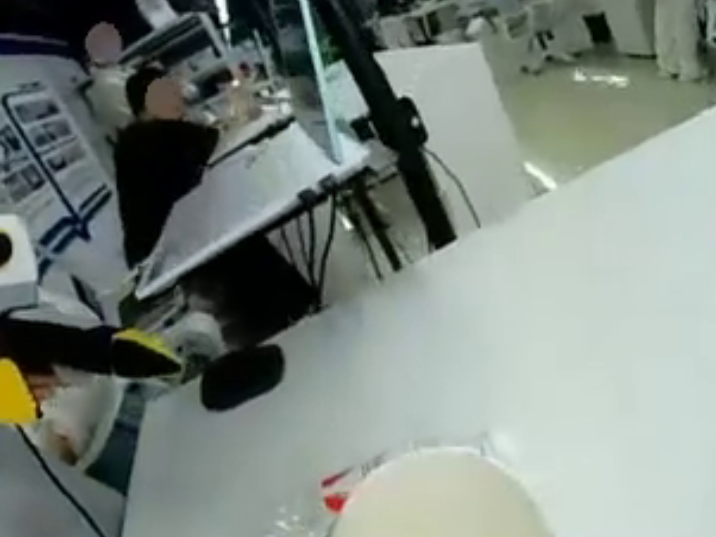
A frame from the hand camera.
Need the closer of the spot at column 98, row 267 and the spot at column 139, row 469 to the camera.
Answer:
spot at column 139, row 469
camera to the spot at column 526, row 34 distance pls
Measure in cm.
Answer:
410.8
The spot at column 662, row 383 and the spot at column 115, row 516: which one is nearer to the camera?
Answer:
spot at column 662, row 383
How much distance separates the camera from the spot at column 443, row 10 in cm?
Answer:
467.2
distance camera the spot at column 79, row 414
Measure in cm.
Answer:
72.3
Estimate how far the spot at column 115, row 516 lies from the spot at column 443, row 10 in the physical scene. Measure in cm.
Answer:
530.5
